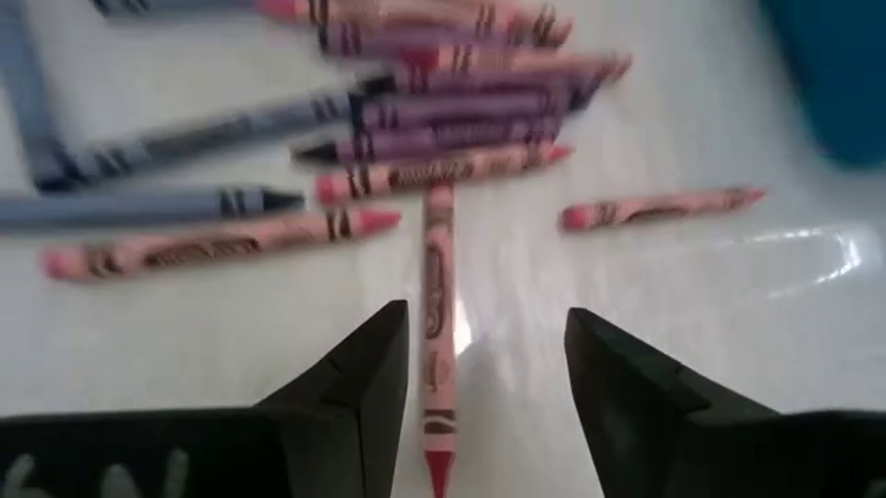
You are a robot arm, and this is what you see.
The grey-blue crayon located at 170,206 is located 3.5 inches from the end effector's fingertips.
Relative to my fingers, the red crayon located at 438,421 is on my left.
To aim the arm at the pink crayon located at 607,213, jog it 1.8 inches right and 0.5 inches up.
In this camera frame, the fingers aim at the red crayon located at 438,421 once they move down.
